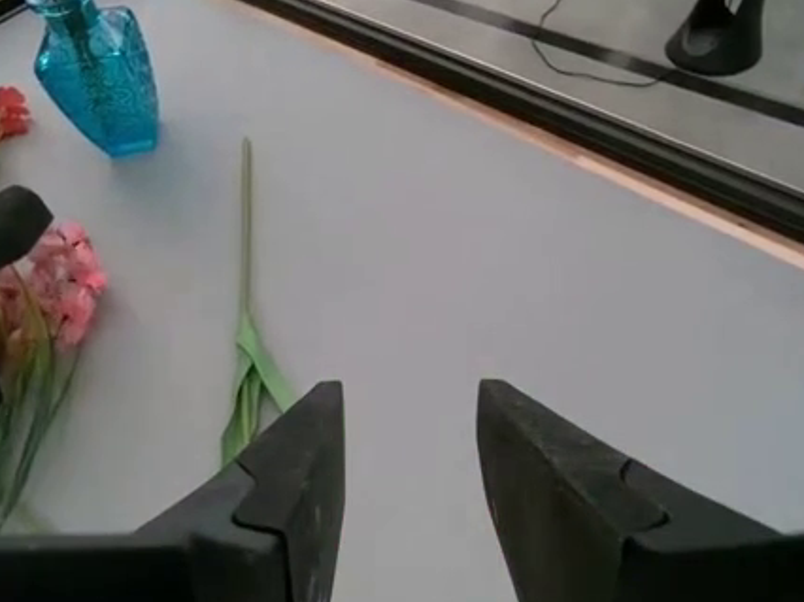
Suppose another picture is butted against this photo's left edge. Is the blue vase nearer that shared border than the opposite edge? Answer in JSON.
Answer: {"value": "yes"}
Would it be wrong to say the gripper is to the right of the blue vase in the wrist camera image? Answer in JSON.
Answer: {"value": "no"}
